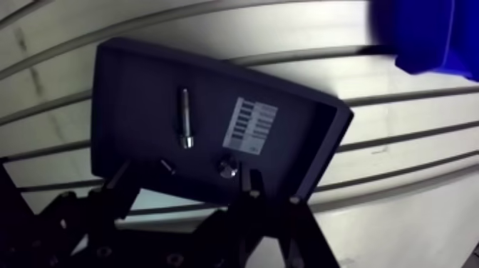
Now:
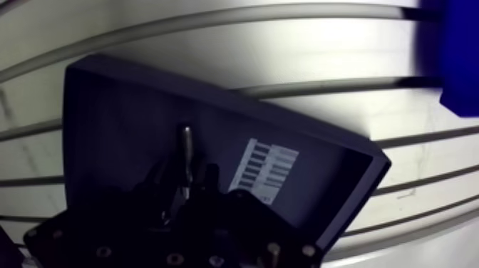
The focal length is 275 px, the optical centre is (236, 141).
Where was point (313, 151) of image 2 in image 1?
[290, 107]
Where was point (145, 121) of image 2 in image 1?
[156, 87]
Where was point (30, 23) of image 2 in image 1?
[60, 15]
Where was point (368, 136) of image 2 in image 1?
[336, 95]
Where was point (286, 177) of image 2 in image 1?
[269, 130]
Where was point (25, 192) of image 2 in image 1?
[49, 160]
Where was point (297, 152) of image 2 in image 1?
[276, 108]
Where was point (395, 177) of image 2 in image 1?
[366, 134]
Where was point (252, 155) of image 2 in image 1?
[240, 111]
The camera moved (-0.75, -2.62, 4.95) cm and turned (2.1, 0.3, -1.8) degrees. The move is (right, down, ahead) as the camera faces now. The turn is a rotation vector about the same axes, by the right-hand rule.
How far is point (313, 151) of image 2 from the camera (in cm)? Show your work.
In image 1: (290, 107)
Lens distortion: small
With the camera's turn undone = (290, 107) rotated by (-2.1, -0.3, 1.8) degrees = (289, 119)
Parallax in y = 119 - 151 = -32 px
Pixels from centre = 119 - 141 = -22 px
Depth = (focal length * move down - pixels from centre * move ahead) / parallax = (275 * (-2.62) - (-22) * 4.95) / (-32) = (-720.5 - (-108.9)) / (-32) = -611.6 / (-32) = 19.1 cm
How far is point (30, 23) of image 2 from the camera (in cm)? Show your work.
In image 1: (60, 15)
Lens distortion: too large to triangulate
Depth ≈ 13.5 cm
